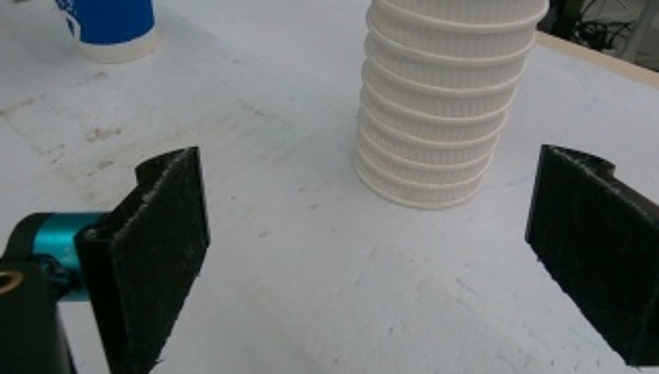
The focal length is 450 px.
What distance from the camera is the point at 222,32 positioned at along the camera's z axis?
393mm

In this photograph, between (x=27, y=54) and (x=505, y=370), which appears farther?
(x=27, y=54)

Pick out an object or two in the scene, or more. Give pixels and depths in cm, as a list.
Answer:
- single cup [100, 3]: 31.8 cm

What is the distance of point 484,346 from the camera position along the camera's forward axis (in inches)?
7.40

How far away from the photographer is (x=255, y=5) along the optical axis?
437 millimetres

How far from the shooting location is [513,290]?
20.9cm

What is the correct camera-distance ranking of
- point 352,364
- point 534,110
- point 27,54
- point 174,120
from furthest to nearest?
1. point 27,54
2. point 534,110
3. point 174,120
4. point 352,364

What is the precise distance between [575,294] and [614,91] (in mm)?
314

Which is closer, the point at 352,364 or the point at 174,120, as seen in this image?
the point at 352,364

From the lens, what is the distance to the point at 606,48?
174.7 cm

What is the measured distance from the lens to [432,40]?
18.4 centimetres

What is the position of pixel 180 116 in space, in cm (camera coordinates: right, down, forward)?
(-9.9, -4.7, 30.0)

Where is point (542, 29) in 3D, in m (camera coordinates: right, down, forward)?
(0.775, -0.572, 1.637)

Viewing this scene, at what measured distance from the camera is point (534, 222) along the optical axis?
0.371ft

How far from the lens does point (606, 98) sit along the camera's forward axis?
0.335m

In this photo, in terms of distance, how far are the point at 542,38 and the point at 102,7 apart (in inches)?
14.36
